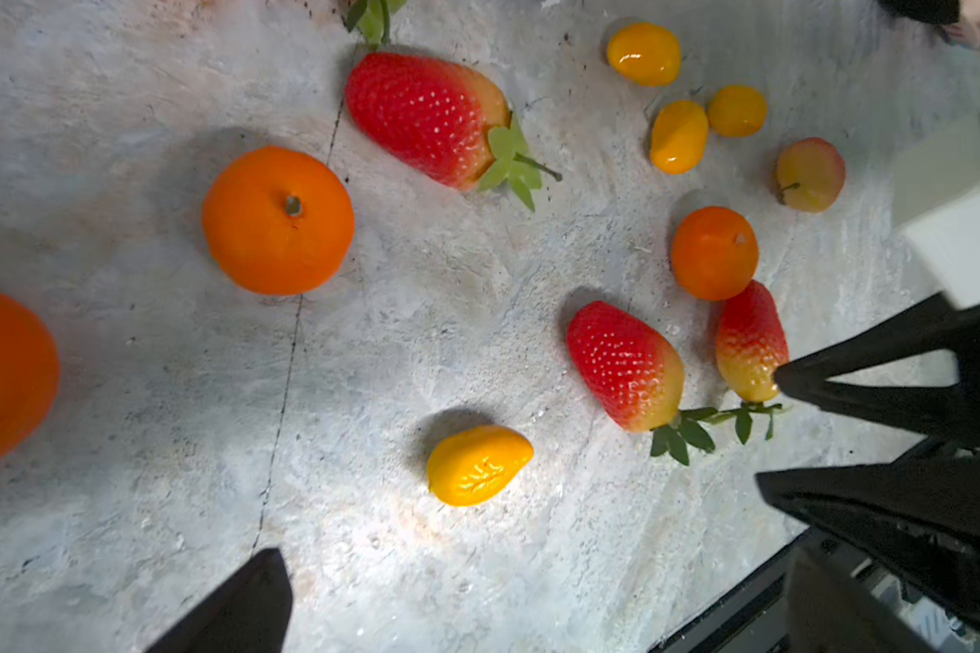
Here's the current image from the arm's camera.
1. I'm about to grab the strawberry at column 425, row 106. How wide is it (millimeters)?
38 millimeters
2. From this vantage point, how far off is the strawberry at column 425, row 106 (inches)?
7.1 inches
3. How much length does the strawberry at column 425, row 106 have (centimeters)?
7.6 centimeters
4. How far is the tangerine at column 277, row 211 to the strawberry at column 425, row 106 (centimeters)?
5.8 centimeters
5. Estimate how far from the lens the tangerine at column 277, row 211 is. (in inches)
6.0 inches
